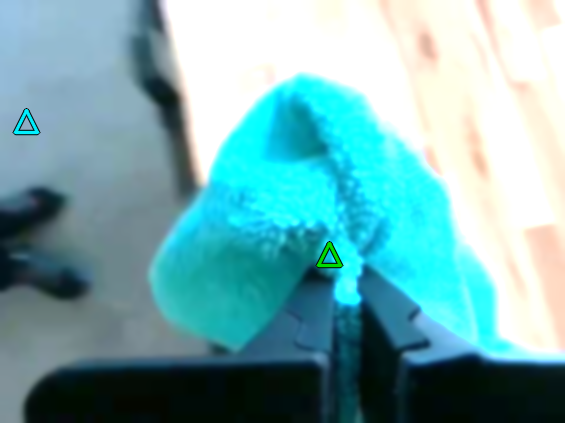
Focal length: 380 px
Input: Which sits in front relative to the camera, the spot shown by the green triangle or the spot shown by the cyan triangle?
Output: the spot shown by the green triangle
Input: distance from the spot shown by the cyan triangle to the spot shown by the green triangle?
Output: approximately 146.7 centimetres
